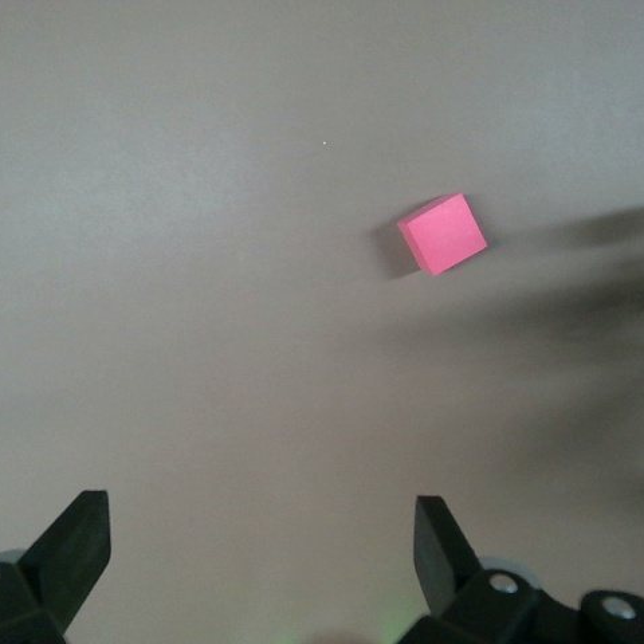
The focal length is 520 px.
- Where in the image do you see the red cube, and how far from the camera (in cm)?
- column 444, row 232, 50 cm
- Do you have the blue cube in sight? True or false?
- False
